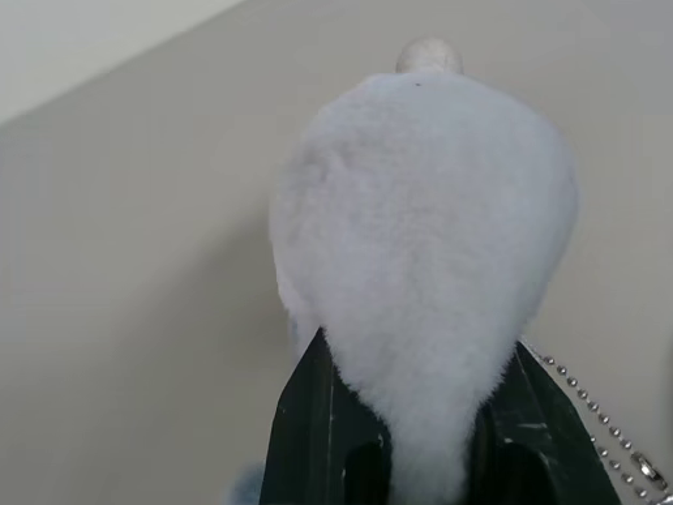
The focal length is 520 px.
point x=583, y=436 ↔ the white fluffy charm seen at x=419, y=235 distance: 3.2 centimeters.
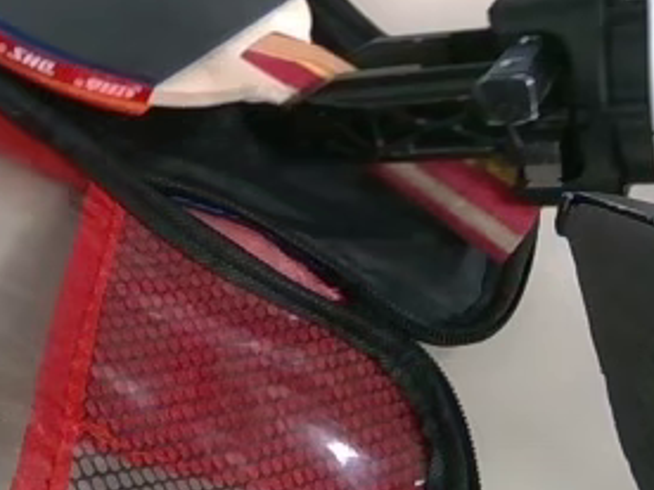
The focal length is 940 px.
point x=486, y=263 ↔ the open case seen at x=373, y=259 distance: 4.0 centimeters.
